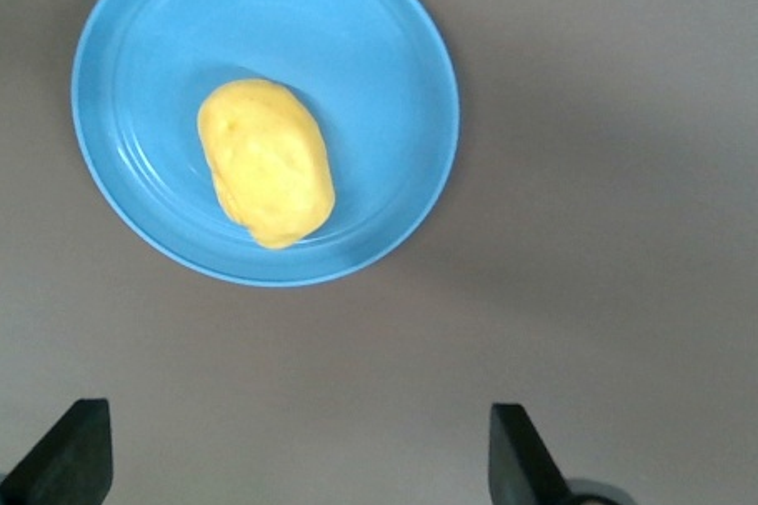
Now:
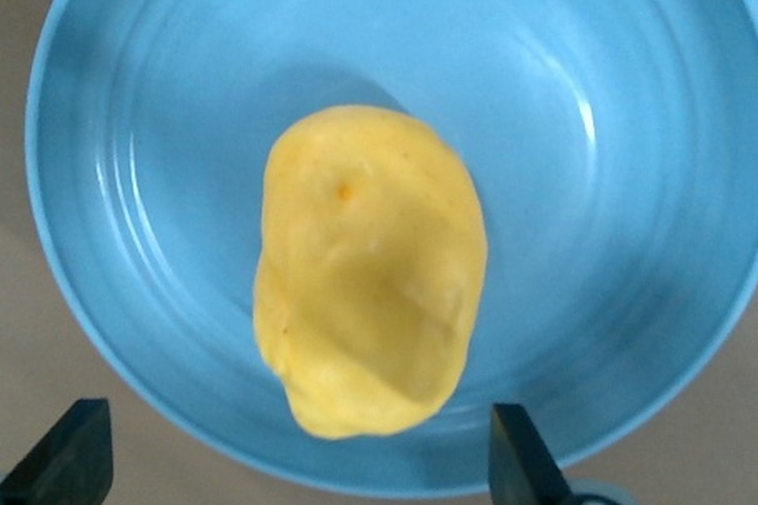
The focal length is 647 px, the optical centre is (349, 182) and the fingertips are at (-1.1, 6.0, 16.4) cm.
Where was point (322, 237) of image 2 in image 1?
[231, 150]
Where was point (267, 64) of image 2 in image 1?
[186, 73]
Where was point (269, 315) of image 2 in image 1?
[223, 195]
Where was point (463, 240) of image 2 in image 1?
[294, 128]
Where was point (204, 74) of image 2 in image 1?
[157, 86]
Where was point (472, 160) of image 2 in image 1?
[296, 85]
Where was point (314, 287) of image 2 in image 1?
[236, 174]
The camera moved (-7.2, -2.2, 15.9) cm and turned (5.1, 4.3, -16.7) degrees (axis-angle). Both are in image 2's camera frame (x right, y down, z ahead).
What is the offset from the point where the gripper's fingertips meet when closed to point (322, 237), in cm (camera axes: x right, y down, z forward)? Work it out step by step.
Same point in image 1: (231, 150)
Lens distortion: small
With the camera's turn undone = (231, 150) rotated by (-5.1, -4.3, 16.7) degrees = (187, 167)
Shift in x = 187 - 322 = -135 px
Pixels from centre = 187 - 349 = -162 px
Depth = (focal length × move right - pixels from centre × move ahead) / shift = (647 × (-7.2) - (-162) × 15.9) / (-135) = (-4658.4 - (-2575.8)) / (-135) = -2082.6 / (-135) = 15.4 cm
Right of the camera = (x - centre x) × depth / focal length = (322 - 349) × 15.4 / 647 = -0.6 cm
Down from the camera = (y - centre y) × depth / focal length = (237 - 182) × 15.4 / 647 = 1.3 cm
From the fingertips = (right, down, depth) - fingertips = (-0.6, 1.3, 15.4) - (-1.1, 6.0, 16.4) = (0.5, -4.7, -1.0) cm
Is that point where the fingertips would close? no
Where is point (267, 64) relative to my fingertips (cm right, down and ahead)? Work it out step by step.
Same point in image 1: (186, 73)
Lens distortion: small
With the camera's turn undone = (186, 73) rotated by (-5.1, -4.3, 16.7) degrees = (167, 80)
Shift in x = 167 - 267 = -100 px
Pixels from centre = 167 - 349 = -182 px
Depth = (focal length × move right - pixels from centre × move ahead) / shift = (647 × (-7.2) - (-182) × 15.9) / (-100) = (-4658.4 - (-2893.8)) / (-100) = -1764.6 / (-100) = 17.6 cm
Right of the camera = (x - centre x) × depth / focal length = (267 - 349) × 17.6 / 647 = -2.2 cm
Down from the camera = (y - centre y) × depth / focal length = (64 - 182) × 17.6 / 647 = -3.2 cm
From the fingertips = (right, down, depth) - fingertips = (-2.2, -3.2, 17.6) - (-1.1, 6.0, 16.4) = (-1.1, -9.2, 1.2) cm
Is that point where the fingertips would close? no
